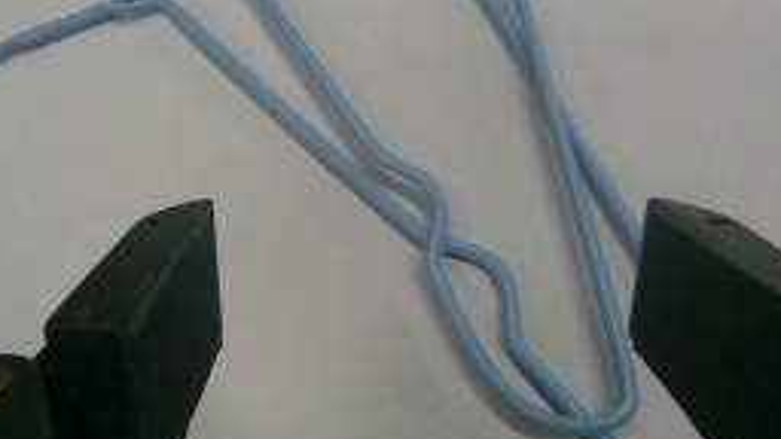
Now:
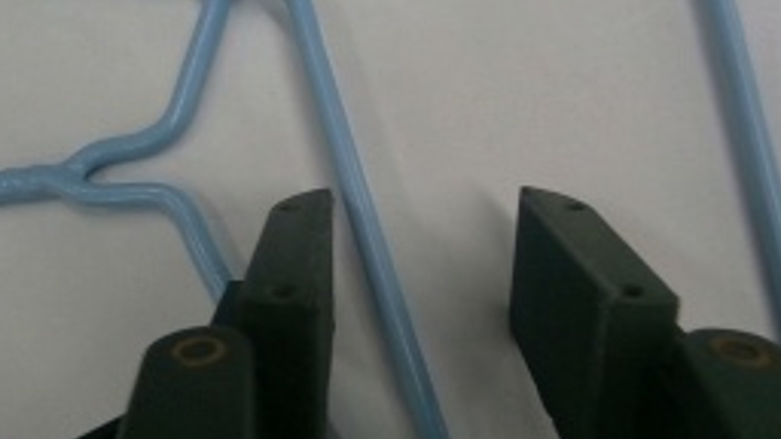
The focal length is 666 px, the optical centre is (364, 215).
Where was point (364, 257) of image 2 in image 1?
[263, 1]
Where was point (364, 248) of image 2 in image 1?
out of view
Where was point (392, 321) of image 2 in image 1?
[280, 21]
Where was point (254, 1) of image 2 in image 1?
out of view
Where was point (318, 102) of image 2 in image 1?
out of view
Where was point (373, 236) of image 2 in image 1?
out of view
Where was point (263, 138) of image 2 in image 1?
out of view
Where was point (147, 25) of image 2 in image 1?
out of view
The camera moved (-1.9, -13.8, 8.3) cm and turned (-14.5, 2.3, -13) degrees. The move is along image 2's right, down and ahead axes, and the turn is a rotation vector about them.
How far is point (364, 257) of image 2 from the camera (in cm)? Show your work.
In image 1: (263, 1)
Lens distortion: small
Without the rotation = (263, 1) rotated by (14.5, -2.3, 13) degrees = (299, -231)
Shift in y = -231 − 257 = -488 px
Pixels from centre = -231 − 215 = -446 px
Depth = (focal length × move down − pixels from centre × move ahead) ÷ shift = (666 × (-13.8) − (-446) × 8.3) ÷ (-488) = (-9190.8 − (-3701.8)) ÷ (-488) = -5489 ÷ (-488) = 11.2 cm
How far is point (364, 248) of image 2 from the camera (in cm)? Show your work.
In image 1: out of view, so can't triangulate
Depth by eye ≈ 11.2 cm
